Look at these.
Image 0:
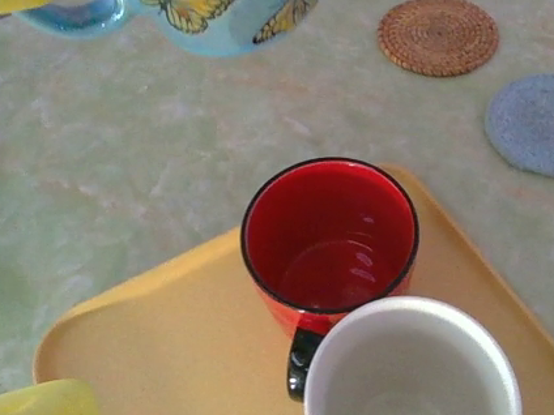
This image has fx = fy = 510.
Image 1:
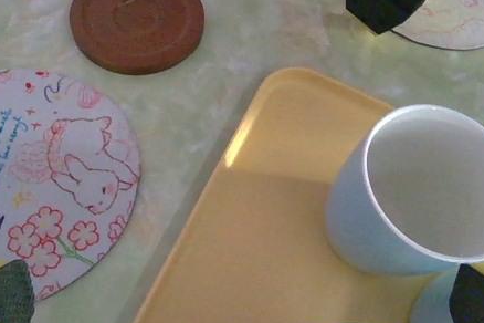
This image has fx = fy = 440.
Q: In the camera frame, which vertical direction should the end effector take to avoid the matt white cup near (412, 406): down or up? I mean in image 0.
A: up
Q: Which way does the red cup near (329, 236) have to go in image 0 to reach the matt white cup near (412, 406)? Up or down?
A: down
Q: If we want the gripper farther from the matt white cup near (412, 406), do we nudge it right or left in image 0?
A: left
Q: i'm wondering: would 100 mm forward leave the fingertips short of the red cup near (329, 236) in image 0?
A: yes
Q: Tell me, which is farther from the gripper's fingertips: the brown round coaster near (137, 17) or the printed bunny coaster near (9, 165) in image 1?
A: the brown round coaster
